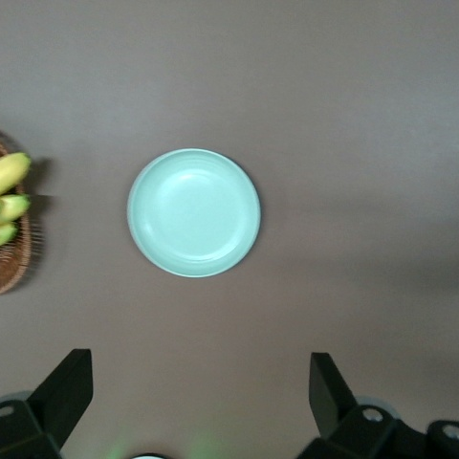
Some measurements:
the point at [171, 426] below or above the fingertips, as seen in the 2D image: below
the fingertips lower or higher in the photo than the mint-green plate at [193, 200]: lower
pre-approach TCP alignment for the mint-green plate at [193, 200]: 4 centimetres to the left, 8 centimetres up
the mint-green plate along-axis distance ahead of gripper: 42 centimetres
